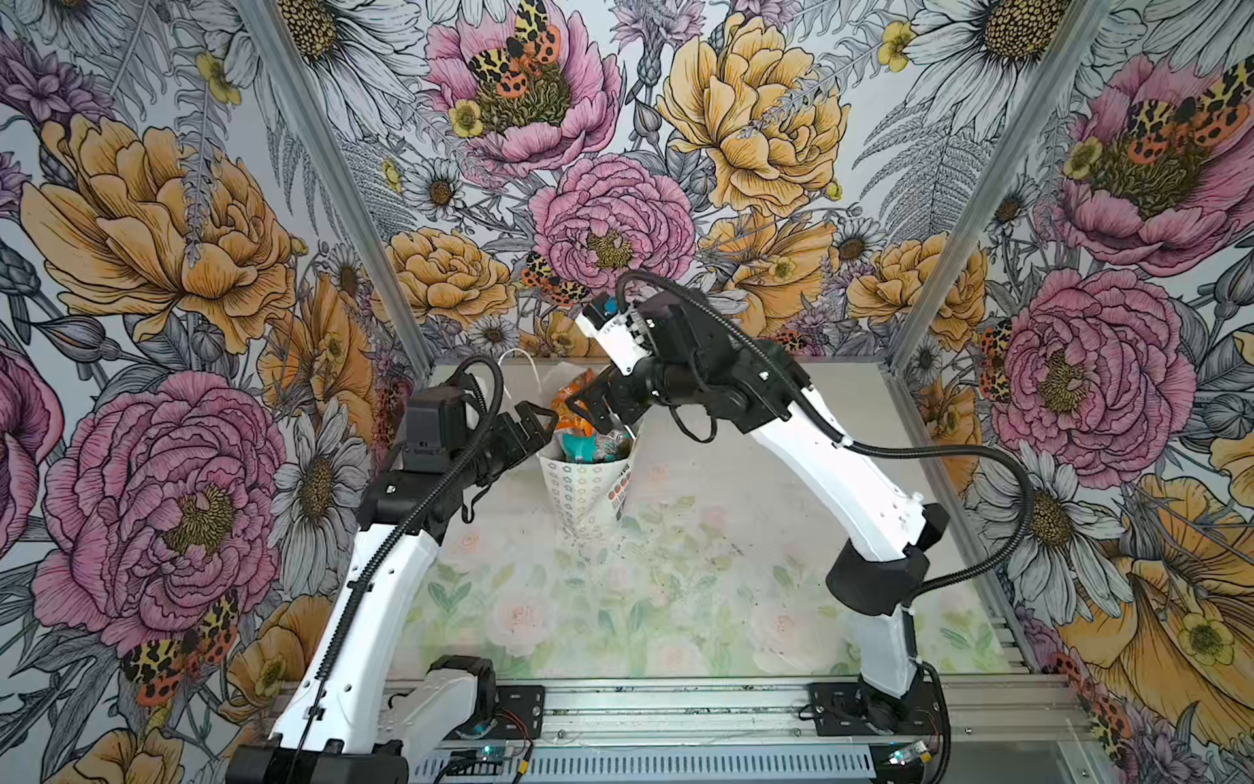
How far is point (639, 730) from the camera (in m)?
0.74
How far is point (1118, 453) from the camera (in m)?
0.70
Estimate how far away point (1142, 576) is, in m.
0.67
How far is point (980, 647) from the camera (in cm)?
81.9
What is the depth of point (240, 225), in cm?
70.1
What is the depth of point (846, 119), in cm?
86.3
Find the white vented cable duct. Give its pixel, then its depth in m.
(799, 766), 0.718 m
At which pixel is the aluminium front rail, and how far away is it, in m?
(578, 713), 0.769 m
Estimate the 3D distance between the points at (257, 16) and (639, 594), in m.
1.06
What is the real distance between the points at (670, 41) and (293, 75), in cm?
58.7
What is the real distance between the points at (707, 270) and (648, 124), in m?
0.32
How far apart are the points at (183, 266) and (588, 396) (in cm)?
53.2
